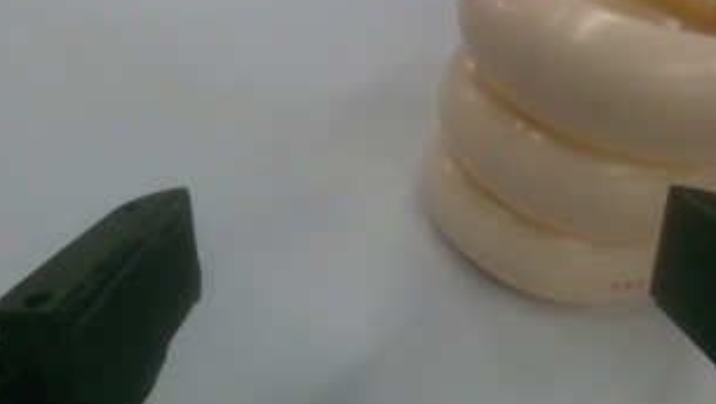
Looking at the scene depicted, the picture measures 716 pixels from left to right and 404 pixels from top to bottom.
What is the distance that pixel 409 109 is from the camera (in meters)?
0.25

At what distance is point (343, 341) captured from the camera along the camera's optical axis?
0.548ft

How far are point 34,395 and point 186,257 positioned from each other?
30 millimetres

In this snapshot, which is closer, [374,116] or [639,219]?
[639,219]

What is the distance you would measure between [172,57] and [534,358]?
219 millimetres

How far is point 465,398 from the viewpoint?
6.23 inches

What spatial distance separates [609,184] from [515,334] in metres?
0.07

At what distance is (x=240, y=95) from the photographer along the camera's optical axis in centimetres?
24.6

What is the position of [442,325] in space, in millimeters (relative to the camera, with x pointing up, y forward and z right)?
(-42, 174, 29)

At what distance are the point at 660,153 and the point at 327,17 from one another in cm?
22.8

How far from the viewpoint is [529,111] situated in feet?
0.45

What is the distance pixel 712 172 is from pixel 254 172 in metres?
0.16

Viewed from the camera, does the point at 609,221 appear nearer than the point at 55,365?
No

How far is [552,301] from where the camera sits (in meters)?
0.18

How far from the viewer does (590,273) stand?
0.516 feet

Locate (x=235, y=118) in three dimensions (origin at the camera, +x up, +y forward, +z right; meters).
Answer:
(0.038, 0.234, -0.056)

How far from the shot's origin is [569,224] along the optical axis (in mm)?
147

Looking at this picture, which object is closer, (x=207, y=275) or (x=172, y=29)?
(x=207, y=275)

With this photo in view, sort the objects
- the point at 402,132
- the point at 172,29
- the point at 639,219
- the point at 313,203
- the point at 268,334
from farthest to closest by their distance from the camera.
the point at 172,29 → the point at 402,132 → the point at 313,203 → the point at 268,334 → the point at 639,219

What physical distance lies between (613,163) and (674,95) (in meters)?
0.03

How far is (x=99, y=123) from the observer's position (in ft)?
0.74

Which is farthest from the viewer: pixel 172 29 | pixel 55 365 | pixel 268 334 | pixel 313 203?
pixel 172 29

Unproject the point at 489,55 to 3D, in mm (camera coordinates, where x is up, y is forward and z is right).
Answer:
(40, 136, 36)
